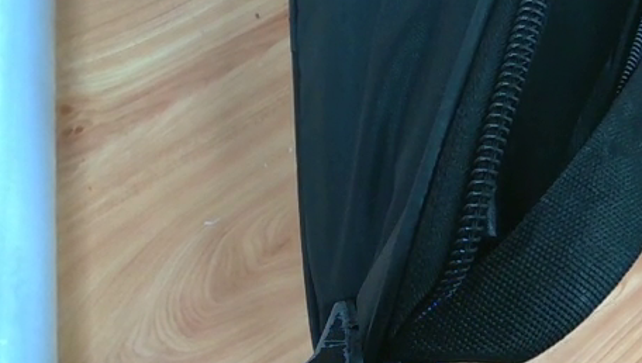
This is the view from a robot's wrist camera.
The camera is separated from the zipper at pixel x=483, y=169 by 10.5 cm.
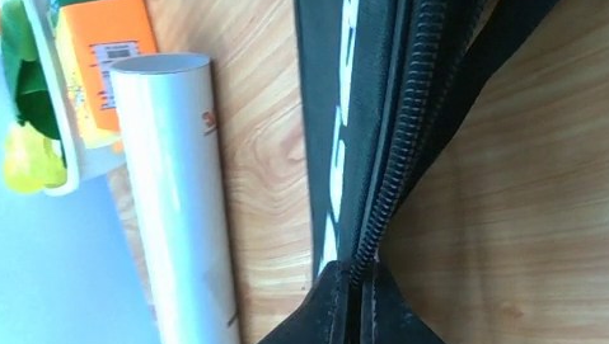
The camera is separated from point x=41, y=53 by 50.5 cm.
